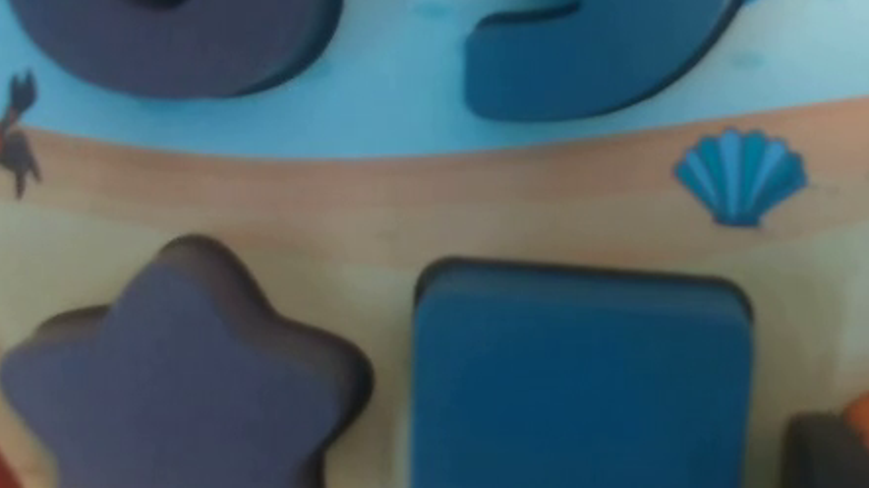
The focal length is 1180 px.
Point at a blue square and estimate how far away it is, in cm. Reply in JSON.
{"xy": [584, 429], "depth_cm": 11.8}
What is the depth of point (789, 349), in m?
0.12
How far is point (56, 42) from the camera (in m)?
0.11
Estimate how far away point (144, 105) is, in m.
0.12
